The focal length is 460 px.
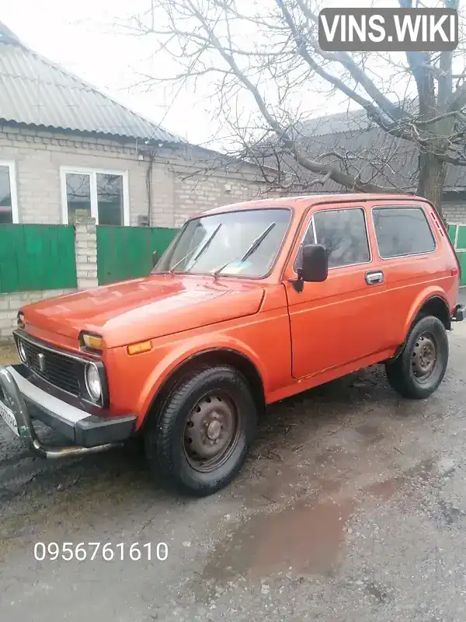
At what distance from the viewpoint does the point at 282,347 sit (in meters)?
3.27

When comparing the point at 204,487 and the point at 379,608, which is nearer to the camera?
the point at 379,608

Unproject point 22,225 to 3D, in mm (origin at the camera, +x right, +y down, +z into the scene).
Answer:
(-2934, -1183, 6344)

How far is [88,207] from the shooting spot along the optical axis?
949 centimetres

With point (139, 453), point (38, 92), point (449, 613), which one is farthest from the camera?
point (38, 92)

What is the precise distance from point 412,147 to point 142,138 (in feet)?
20.0

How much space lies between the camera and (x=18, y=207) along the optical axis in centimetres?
873

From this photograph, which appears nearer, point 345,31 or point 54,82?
point 345,31

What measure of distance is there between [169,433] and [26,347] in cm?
131

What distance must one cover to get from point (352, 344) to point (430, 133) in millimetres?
5902

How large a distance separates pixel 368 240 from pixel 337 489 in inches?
83.5

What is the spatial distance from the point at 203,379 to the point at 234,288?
2.35ft

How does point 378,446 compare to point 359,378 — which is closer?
point 378,446

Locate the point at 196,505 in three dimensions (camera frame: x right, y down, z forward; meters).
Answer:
(-0.23, 1.25, 2.92)

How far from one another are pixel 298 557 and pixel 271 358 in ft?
4.10

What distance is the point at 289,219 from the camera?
137 inches

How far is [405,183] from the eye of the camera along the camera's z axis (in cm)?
1362

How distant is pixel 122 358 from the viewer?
2.50m

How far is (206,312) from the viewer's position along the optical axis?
9.47 ft

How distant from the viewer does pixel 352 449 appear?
12.0 ft

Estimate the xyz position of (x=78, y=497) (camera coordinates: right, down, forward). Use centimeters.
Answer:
(-102, 122, 300)

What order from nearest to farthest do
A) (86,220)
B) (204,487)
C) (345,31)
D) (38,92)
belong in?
(204,487) < (86,220) < (345,31) < (38,92)

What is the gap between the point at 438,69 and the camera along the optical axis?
7785 mm
